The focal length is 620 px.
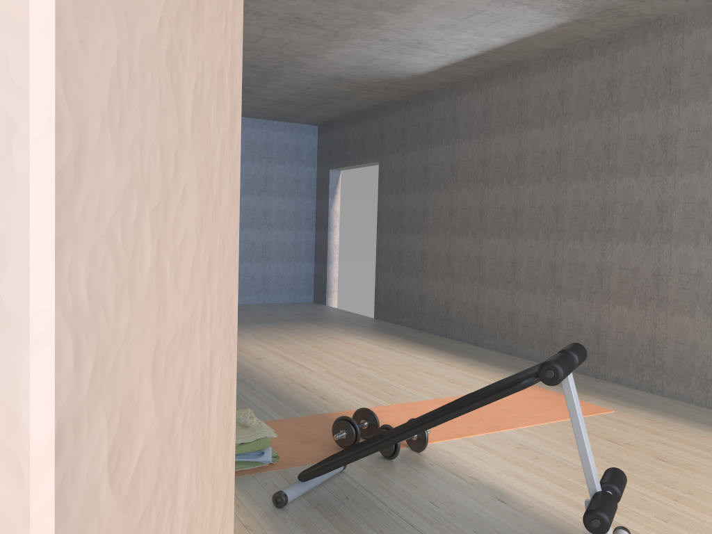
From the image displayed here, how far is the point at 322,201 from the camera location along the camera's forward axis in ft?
31.2

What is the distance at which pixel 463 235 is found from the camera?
6530 millimetres

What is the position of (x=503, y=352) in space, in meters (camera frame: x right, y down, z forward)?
(1.44, 0.84, 6.00)

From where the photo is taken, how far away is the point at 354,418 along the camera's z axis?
341cm

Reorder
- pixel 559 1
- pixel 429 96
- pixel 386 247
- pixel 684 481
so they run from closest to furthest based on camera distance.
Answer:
pixel 684 481
pixel 559 1
pixel 429 96
pixel 386 247

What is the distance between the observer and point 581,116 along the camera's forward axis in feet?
17.0

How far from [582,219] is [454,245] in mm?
1724

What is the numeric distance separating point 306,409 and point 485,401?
2.00 metres

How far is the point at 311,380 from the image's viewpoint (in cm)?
469

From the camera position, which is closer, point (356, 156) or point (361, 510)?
point (361, 510)

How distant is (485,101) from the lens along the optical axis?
245 inches

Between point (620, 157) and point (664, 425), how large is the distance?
6.91ft

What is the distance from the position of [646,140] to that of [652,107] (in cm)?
24

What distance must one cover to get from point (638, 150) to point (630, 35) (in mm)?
897

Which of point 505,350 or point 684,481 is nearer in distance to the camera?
point 684,481

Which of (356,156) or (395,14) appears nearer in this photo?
(395,14)

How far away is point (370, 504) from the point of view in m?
2.60

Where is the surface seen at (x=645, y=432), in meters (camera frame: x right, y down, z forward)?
(1.72, 0.99, 3.67)

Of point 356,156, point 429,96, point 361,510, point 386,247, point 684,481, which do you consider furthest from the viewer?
point 356,156

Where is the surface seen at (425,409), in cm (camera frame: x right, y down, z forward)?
(45, 93, 400)

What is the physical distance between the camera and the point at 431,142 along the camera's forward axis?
23.0 feet

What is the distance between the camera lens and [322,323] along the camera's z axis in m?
7.56

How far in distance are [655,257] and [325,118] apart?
5554 mm
